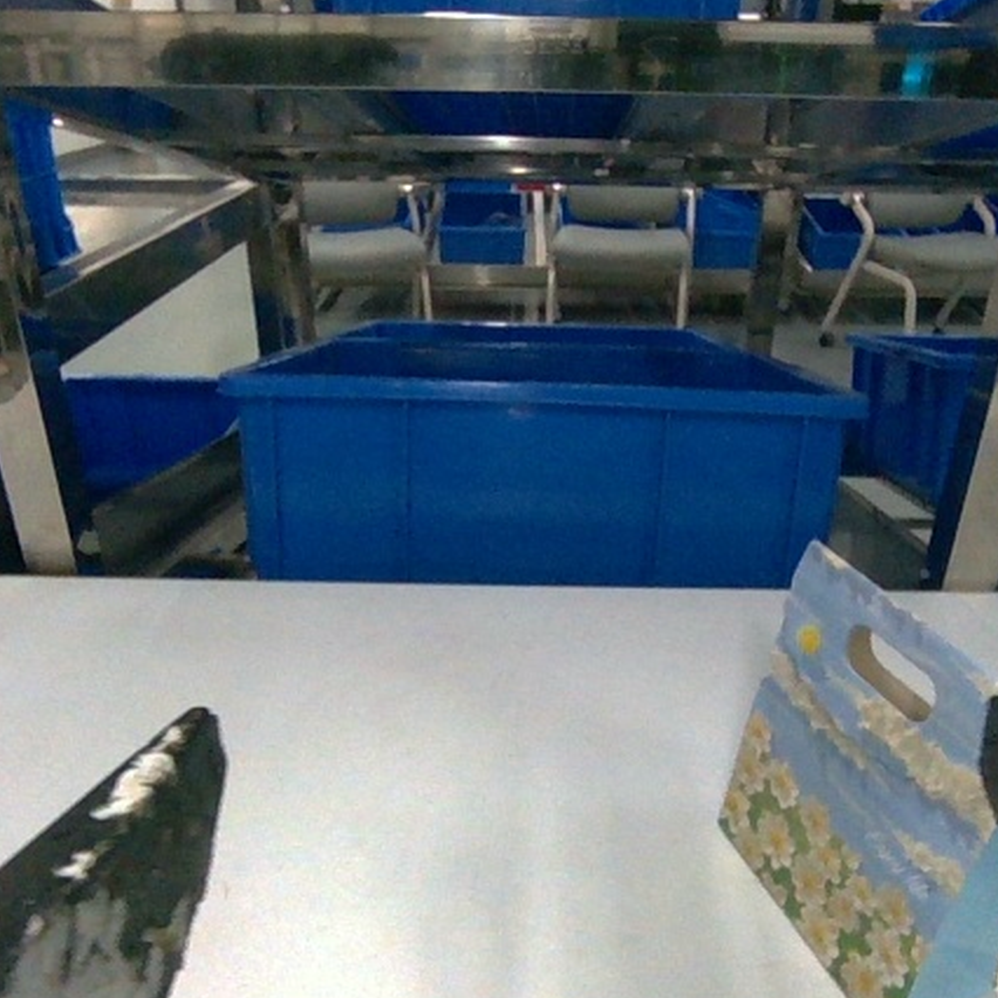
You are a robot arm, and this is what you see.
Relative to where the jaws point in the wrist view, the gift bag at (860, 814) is 209 millimeters down.
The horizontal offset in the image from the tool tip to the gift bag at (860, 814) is 119 millimeters right.
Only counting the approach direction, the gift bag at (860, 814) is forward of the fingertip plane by 175 millimeters.
